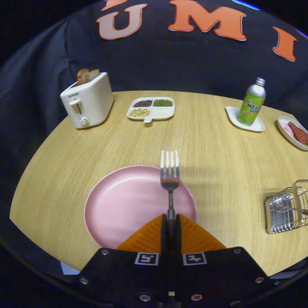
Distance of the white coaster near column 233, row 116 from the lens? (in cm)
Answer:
Roughly 42.1 cm
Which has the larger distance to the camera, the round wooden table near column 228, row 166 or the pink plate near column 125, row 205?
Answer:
The round wooden table
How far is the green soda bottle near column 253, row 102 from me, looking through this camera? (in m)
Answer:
Roughly 0.310 m
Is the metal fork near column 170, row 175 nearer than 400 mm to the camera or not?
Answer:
Yep
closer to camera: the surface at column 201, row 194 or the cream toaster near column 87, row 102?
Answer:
The surface at column 201, row 194
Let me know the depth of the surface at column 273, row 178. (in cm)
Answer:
Roughly 24.2 cm
